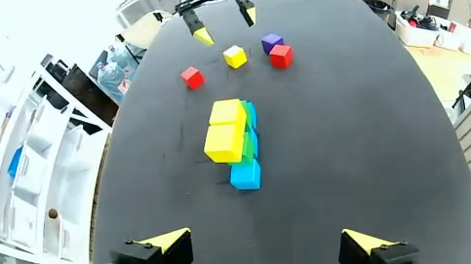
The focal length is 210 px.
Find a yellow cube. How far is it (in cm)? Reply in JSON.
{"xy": [223, 138], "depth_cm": 19.9}
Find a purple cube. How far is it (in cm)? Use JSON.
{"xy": [271, 40], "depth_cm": 34.4}
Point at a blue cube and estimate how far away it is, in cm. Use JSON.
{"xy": [246, 172], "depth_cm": 24.2}
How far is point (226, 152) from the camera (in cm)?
19.6
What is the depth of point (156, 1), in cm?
218.6
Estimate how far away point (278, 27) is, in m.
0.41
